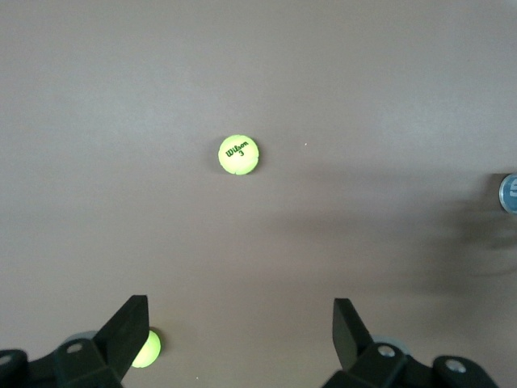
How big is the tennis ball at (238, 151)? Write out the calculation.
Physical size ≈ 6.6 cm
Opposite edges: (238, 135), (238, 175)
Size in pixels = 175 - 135 = 40 px
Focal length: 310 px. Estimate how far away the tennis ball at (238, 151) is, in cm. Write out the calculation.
Distance from the camera = focal length · physical size / size in pixels = 310 · 6.6 / 40 = 51.1 cm
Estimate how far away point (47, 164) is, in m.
0.57
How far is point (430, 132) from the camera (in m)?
0.57
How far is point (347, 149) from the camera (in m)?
0.58
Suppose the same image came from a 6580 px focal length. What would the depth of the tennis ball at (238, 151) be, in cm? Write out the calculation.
Distance from the camera = focal length · physical size / size in pixels = 6580 · 6.6 / 40 = 1085.7 cm
